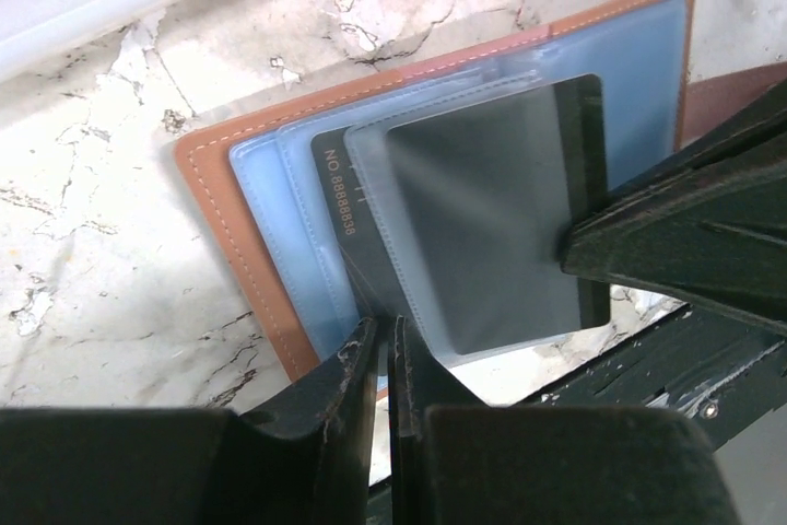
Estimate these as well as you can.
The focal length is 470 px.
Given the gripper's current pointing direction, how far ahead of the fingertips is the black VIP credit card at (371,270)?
0.7 centimetres

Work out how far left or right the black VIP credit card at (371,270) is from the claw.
0.4 centimetres left

